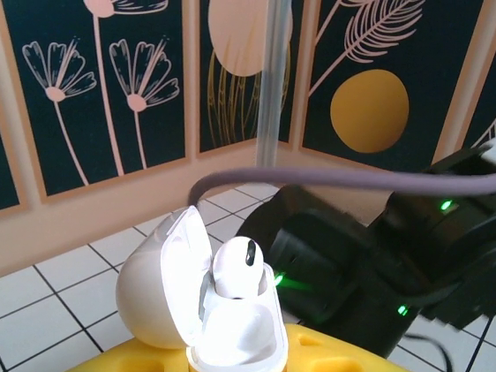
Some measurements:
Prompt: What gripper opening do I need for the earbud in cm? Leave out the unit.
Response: 1.6

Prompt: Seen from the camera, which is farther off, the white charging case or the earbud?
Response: earbud

